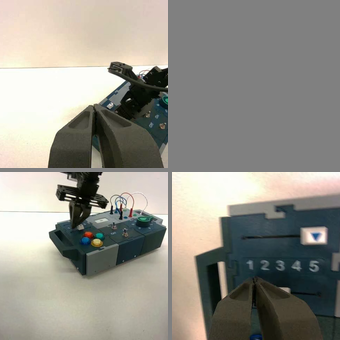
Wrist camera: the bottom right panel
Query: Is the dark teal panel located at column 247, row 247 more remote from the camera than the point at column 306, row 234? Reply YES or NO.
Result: YES
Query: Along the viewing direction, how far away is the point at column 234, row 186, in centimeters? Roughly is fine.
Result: About 22 centimeters from the camera.
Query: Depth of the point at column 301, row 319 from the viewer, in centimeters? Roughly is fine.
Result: It's roughly 7 centimeters from the lens.
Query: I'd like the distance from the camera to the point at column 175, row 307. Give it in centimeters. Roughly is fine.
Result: Somewhere near 31 centimeters.
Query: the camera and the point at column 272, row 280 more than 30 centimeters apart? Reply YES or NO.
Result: NO
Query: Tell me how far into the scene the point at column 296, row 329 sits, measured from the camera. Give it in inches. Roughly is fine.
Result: It's 3 inches away.
